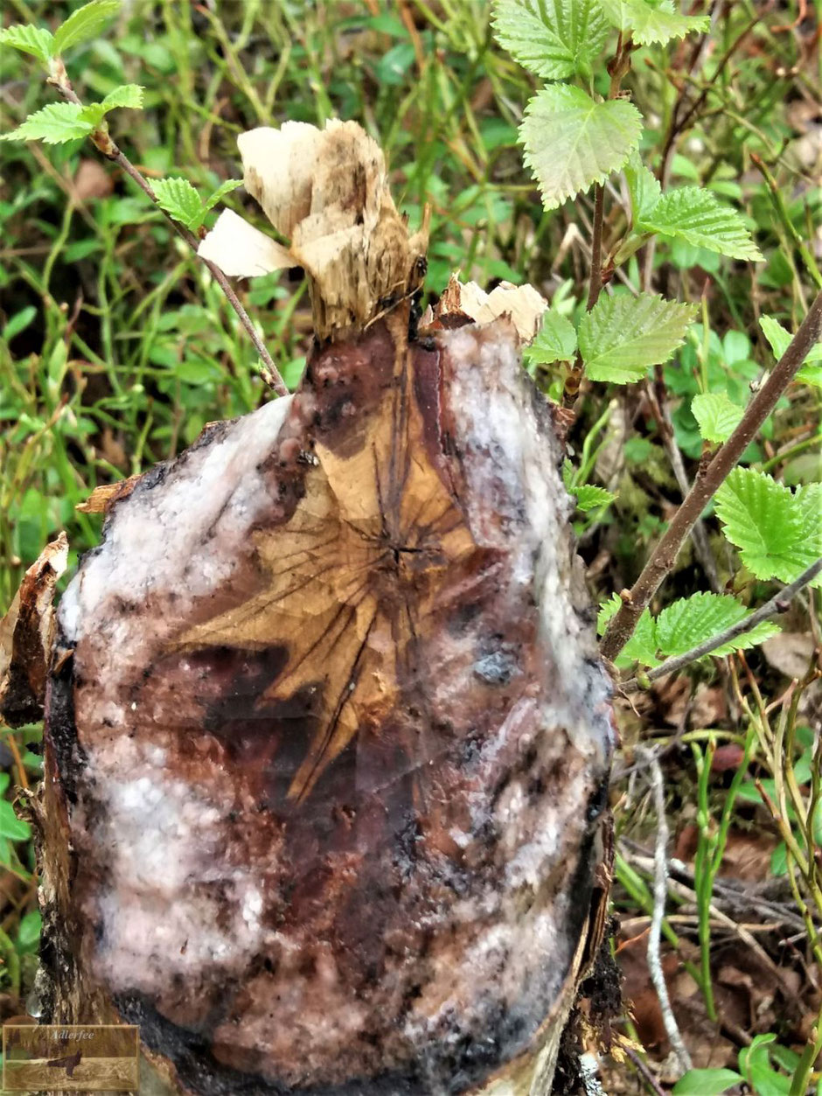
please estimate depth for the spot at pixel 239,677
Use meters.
around 0.369 m
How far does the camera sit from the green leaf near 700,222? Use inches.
around 16.0 in
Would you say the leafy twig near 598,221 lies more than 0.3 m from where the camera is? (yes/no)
yes
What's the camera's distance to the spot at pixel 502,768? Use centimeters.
around 35.6 cm
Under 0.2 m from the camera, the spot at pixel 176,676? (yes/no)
no
